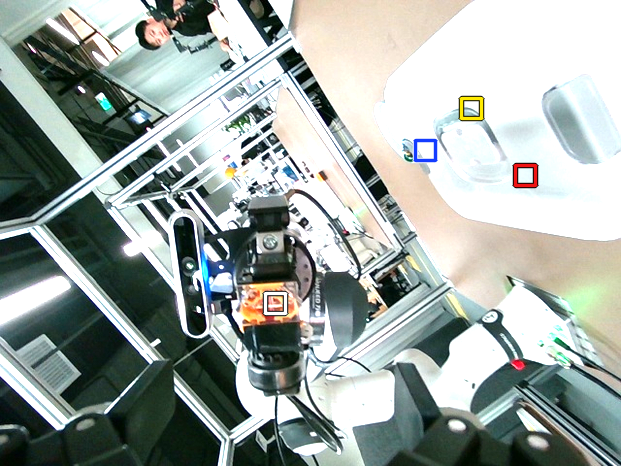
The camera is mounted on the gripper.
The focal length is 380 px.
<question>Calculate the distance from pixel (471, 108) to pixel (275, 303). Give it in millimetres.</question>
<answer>I get 299 millimeters.</answer>
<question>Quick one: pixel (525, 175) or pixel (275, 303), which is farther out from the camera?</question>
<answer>Pixel (525, 175), by depth.</answer>
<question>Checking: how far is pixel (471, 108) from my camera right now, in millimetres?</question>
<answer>Somewhere near 379 millimeters.</answer>
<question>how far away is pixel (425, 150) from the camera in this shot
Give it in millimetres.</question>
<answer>It's 547 millimeters away.</answer>
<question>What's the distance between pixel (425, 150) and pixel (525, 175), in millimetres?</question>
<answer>I get 196 millimeters.</answer>
